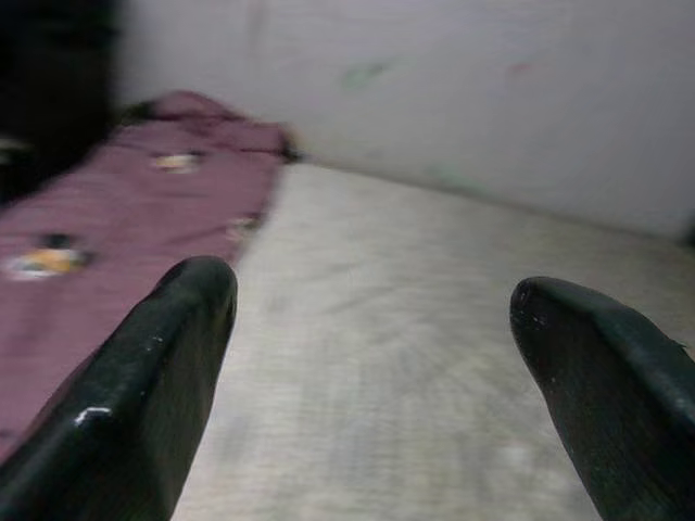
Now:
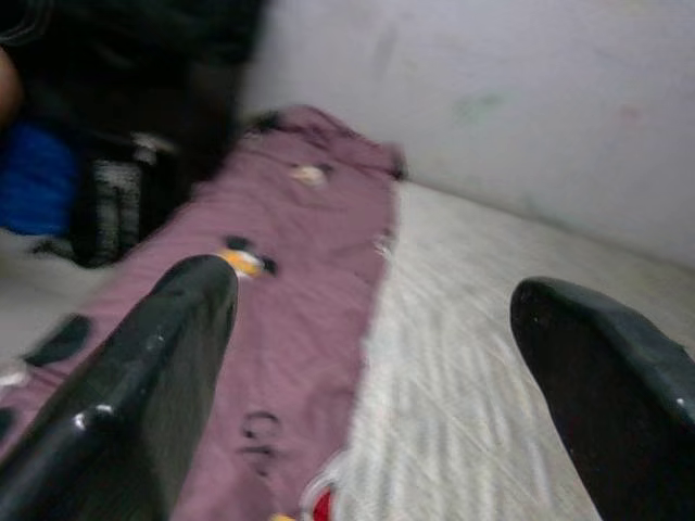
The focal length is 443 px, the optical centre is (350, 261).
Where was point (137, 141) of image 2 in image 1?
out of view
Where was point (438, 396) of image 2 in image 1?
[255, 387]
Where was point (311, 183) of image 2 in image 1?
[175, 171]
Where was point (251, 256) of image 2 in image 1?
[69, 253]
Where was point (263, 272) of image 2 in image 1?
[76, 268]
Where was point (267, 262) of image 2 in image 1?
[88, 257]
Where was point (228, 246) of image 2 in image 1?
[45, 245]
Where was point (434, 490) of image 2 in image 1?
[210, 495]
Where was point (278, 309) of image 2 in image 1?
[77, 308]
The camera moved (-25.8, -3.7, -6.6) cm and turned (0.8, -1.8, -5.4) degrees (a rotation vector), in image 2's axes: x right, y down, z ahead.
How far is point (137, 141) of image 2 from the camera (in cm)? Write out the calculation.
Match in image 1: out of view, so can't triangulate
Depth ≈ 113.0 cm
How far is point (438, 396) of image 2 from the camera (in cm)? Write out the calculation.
Match in image 1: (255, 387)
Lens distortion: small
With the camera's turn undone = (255, 387) rotated by (-0.8, 1.8, 5.4) degrees = (257, 384)
Parallax in x = 257 − 438 = -181 px
Pixels from centre = 257 − 350 = -93 px
Depth = (focal length × move right − pixels from centre × move ahead) / parallax = (443 × (-25.8) − (-93) × (-6.6)) / (-181) = (-11429.4 − 613.8) / (-181) = -12043.2 / (-181) = 66.5 cm
